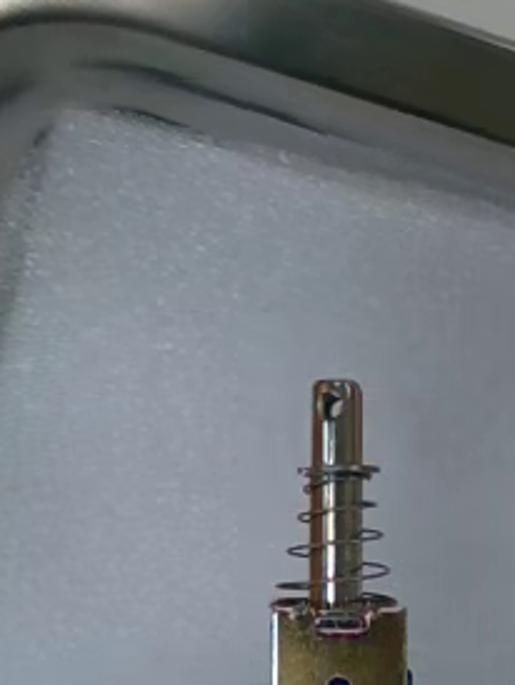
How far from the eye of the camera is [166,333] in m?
0.15

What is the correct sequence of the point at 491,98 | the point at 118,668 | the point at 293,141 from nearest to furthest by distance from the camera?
the point at 491,98 → the point at 293,141 → the point at 118,668

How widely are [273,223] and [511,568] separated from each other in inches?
2.76

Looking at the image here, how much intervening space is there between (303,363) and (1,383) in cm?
4.5

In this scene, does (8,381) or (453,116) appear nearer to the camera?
(453,116)

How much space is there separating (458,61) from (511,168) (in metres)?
0.02

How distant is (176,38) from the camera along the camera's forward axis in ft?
0.37

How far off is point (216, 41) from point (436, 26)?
0.03 m

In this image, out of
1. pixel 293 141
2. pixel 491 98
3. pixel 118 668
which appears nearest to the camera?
pixel 491 98

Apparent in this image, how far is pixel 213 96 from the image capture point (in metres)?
0.13

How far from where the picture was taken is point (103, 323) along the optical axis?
0.15 meters

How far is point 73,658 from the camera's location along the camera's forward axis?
0.16 m

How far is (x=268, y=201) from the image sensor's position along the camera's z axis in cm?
14.6

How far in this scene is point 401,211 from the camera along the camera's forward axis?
0.483 ft

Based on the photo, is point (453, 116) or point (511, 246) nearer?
point (453, 116)

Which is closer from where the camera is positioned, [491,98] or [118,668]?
[491,98]

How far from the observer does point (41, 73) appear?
0.425 feet

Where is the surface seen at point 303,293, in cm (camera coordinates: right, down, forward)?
(0.7, -0.7, 14.9)

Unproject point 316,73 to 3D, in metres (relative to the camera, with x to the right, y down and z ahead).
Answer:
(0.007, -0.032, 0.116)

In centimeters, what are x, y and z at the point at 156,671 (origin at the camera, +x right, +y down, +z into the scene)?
(-1.6, 5.3, 16.2)

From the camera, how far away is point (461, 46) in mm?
115

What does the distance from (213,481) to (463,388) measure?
0.137 ft
